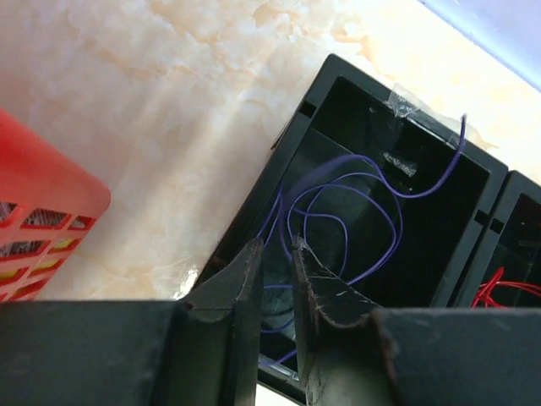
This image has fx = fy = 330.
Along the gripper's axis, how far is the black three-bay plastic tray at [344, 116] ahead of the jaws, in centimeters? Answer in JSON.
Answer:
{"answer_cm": 9.1}
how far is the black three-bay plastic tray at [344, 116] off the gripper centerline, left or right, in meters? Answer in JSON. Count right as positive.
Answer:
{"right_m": 0.041}
